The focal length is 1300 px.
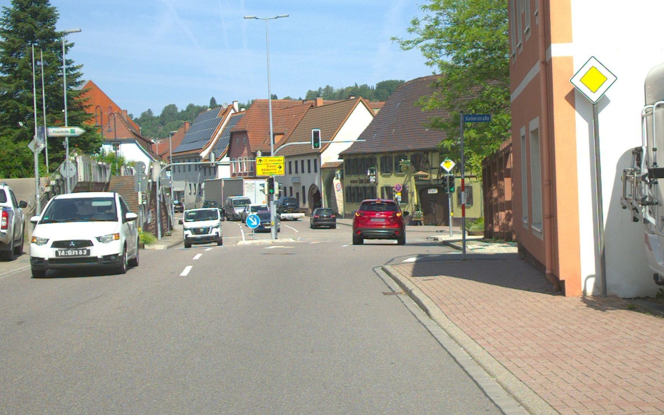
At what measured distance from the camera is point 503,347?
40.4ft

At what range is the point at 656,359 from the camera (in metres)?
10.8

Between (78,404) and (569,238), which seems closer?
(78,404)

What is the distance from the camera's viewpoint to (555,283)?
18478mm

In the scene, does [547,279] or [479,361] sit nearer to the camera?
[479,361]

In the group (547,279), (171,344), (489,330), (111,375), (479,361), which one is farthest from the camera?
(547,279)

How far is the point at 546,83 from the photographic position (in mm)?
18522

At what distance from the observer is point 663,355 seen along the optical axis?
1106cm

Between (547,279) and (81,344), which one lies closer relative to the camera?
(81,344)

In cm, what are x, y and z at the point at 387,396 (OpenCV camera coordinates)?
(41, 138, 955)

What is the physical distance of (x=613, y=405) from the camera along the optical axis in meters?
8.92

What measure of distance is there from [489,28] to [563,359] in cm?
3071

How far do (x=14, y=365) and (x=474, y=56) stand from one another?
29.8 metres

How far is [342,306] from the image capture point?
17209 millimetres

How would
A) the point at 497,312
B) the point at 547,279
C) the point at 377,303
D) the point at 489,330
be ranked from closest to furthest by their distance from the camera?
1. the point at 489,330
2. the point at 497,312
3. the point at 377,303
4. the point at 547,279

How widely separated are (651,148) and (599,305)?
244cm

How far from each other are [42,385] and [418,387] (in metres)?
2.92

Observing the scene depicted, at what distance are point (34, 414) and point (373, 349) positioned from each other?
4.35 metres

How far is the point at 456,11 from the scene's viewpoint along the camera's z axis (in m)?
40.6

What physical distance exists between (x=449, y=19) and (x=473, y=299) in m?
25.3

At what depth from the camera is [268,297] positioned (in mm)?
18519

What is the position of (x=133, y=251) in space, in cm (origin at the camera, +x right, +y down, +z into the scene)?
(-362, 79, 2363)

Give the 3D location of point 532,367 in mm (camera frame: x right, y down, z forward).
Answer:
(1690, 1336, 10931)
